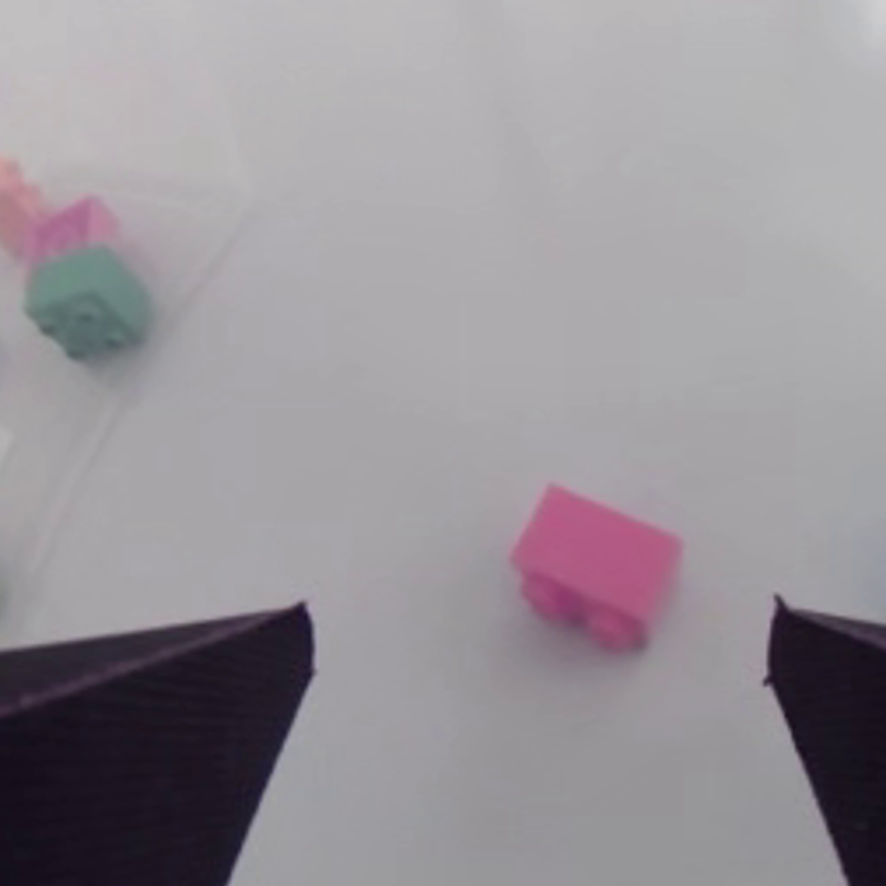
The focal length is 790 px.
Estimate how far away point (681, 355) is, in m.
0.214
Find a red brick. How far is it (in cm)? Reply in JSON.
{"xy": [597, 565], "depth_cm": 16.1}
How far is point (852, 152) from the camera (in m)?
0.237
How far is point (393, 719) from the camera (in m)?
0.182
